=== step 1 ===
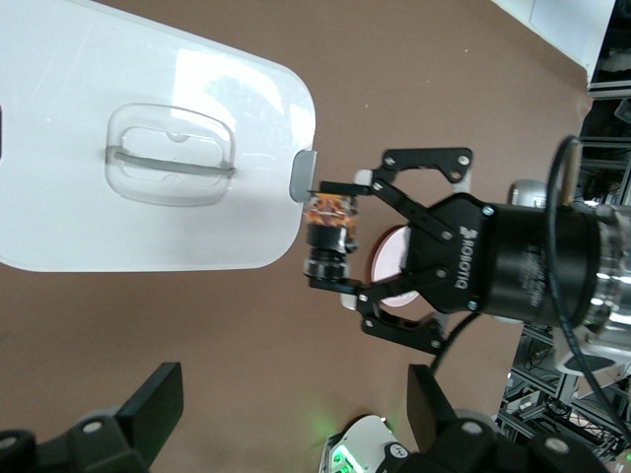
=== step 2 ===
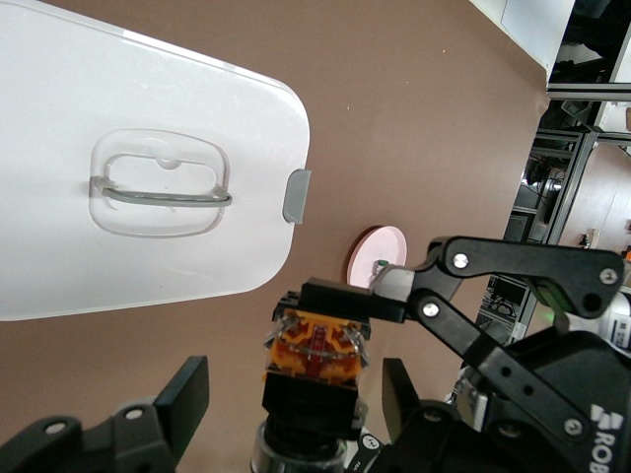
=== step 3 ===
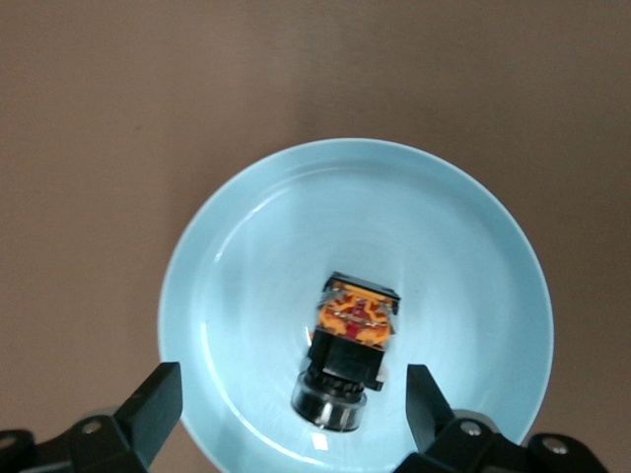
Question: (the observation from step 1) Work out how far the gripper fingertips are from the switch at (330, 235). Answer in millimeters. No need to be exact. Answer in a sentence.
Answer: That's about 105 millimetres.

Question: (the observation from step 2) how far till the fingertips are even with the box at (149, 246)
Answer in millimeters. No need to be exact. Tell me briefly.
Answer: The box at (149, 246): 192 millimetres.

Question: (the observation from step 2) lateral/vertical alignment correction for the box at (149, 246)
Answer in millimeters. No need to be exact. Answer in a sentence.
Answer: Translate 147 millimetres to the left and 40 millimetres up.

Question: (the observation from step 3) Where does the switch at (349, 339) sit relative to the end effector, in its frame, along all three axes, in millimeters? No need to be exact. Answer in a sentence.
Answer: It needs 24 millimetres to the right, 18 millimetres up and 7 millimetres forward.

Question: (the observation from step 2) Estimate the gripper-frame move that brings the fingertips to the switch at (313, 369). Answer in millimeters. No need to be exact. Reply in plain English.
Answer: 9 millimetres to the right, 25 millimetres up and 42 millimetres back in the gripper frame.

